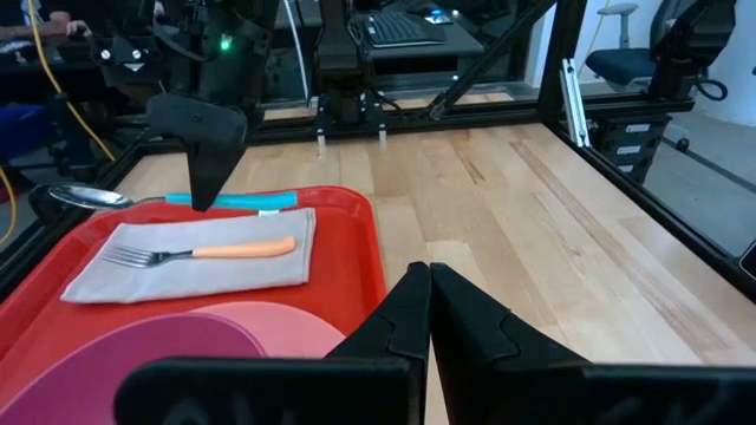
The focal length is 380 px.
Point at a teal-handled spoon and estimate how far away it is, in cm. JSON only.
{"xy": [230, 201], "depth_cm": 49.0}
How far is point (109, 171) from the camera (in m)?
0.57
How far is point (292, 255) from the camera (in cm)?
40.9
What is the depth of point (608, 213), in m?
0.47
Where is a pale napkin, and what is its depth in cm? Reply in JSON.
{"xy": [189, 266], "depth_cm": 40.9}
